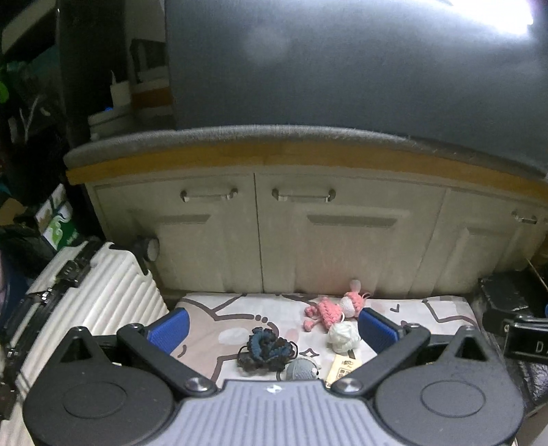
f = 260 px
The camera's distance to the surface at (231, 108) comes out to 311 millimeters.
The camera is separated from the surface at (452, 68) by 222 millimeters.
The surface at (448, 130) is at a depth of 283 millimeters.
